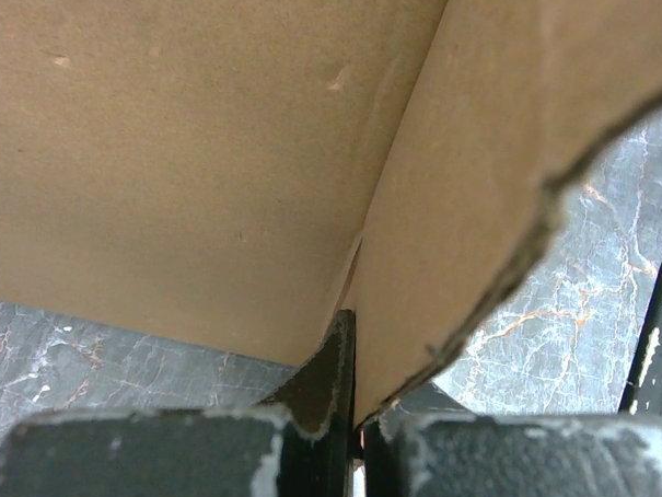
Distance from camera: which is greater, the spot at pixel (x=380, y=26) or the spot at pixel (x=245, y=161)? the spot at pixel (x=245, y=161)
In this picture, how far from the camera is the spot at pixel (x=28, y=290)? 250 mm
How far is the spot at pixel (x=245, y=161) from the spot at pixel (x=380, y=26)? 59 mm
